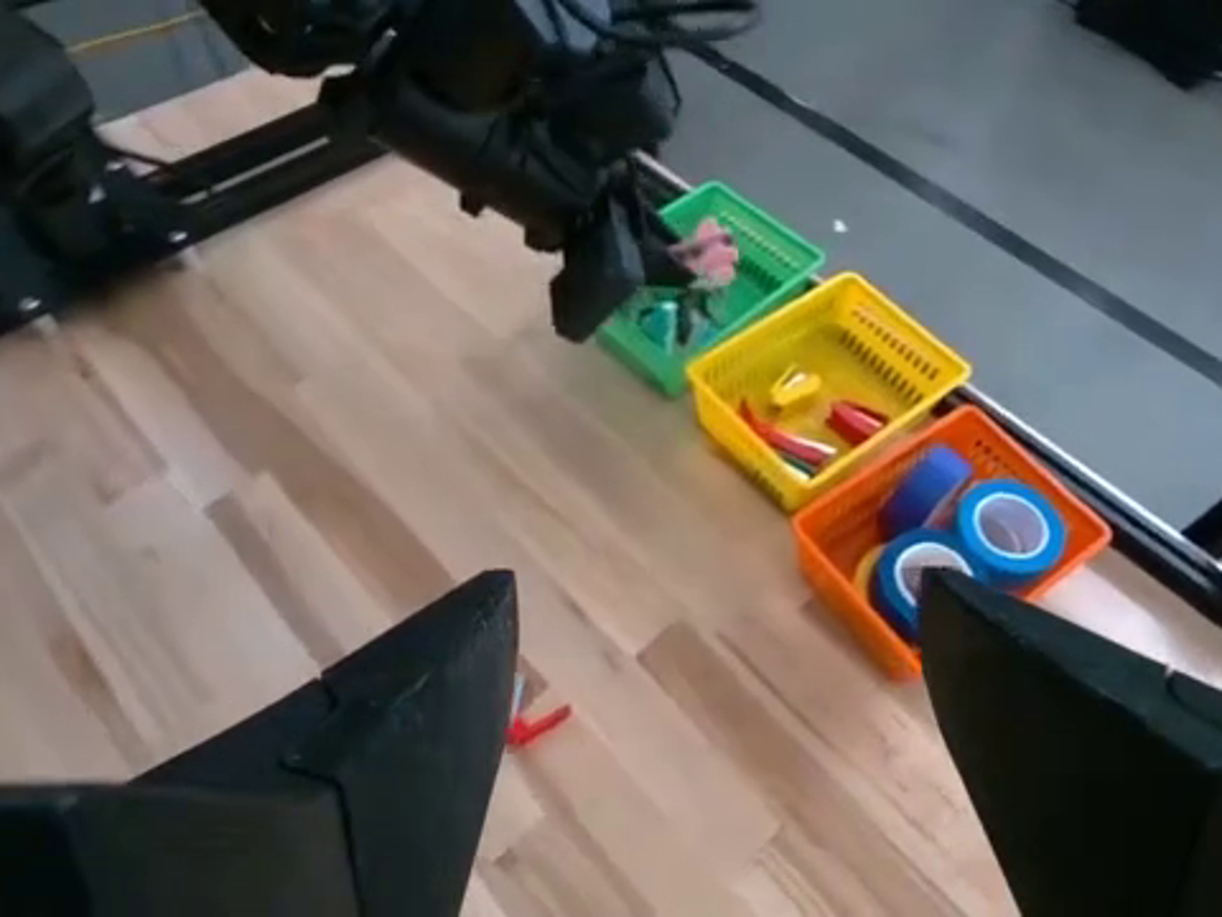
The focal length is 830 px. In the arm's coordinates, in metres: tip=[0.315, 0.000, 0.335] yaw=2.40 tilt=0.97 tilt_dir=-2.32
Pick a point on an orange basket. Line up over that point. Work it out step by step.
Orange basket: at (836, 523)
Where the gripper would land: (670, 912)
Offset right in the picture ≈ 0.100 m
Offset up in the picture ≈ 0.200 m
Picture right, in the arm's axes = (cos(yaw), sin(yaw)) = (cos(2.40), sin(2.40)) = (-0.737, 0.675)
Picture up, in the arm's axes = (-sin(yaw), cos(yaw)) = (-0.675, -0.737)
Move = offset right × picture right + offset up × picture up = 0.100 × (-0.737, 0.675) + 0.200 × (-0.675, -0.737) = (-0.209, -0.080) m
Goal = tip + move = (0.315, 0.000) + (-0.209, -0.080) = (0.106, -0.080) m
Distance to move = √((-0.209)² + (-0.080)²) = 0.224 m
Lined up already (within 0.02 m)? 0.224 ≥ 0.02, so no
